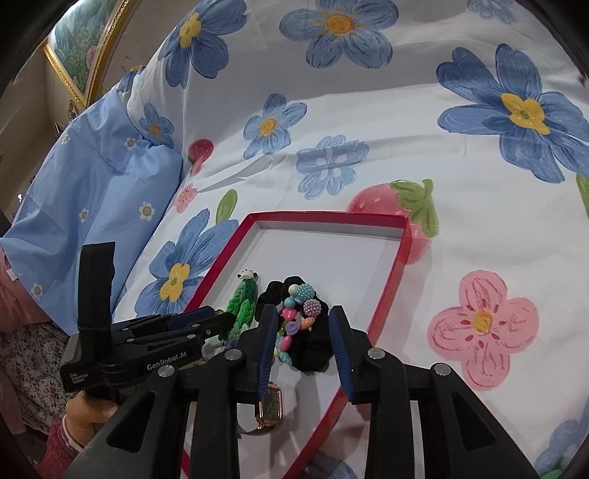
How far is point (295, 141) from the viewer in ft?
1.10

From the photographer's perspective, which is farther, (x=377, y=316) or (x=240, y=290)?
(x=240, y=290)

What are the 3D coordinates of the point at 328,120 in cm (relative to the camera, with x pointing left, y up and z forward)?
(-4.5, 20.5, 30.7)

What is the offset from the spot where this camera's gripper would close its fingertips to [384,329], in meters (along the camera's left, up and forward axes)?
(-0.061, -0.019, 0.022)

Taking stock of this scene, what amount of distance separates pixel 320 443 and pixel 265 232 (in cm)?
24.9

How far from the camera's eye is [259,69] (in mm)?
300

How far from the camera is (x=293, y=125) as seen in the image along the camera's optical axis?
1.102 feet

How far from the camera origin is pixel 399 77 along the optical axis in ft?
0.78

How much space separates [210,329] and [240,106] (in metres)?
0.41

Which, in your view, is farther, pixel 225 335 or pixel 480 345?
pixel 225 335

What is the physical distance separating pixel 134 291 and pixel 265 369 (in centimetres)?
49.3

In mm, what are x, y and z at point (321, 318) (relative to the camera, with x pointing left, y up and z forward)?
(-16, -50, 166)

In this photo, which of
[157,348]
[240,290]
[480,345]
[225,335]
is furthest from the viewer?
[240,290]

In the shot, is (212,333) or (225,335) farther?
(225,335)

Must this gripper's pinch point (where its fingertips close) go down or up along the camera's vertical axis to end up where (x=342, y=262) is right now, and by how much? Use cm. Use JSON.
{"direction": "up", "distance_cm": 2.7}

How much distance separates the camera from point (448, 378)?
6.0 cm

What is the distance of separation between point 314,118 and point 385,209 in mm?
215

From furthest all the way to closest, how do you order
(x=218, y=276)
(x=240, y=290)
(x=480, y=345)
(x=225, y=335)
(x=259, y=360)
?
(x=218, y=276) > (x=240, y=290) > (x=225, y=335) > (x=480, y=345) > (x=259, y=360)

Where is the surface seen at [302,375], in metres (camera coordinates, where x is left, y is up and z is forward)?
(-0.003, -0.096, 0.160)

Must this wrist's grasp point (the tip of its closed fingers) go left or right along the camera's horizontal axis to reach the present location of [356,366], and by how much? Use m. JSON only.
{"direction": "right", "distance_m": 0.020}

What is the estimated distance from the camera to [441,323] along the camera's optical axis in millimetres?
129

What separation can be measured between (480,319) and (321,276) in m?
0.14

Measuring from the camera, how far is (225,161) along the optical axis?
43.6 cm

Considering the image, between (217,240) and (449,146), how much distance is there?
344 millimetres

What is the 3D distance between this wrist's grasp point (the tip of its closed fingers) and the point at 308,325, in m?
0.04

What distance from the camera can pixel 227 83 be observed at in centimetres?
33.6

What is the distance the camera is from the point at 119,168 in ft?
1.74
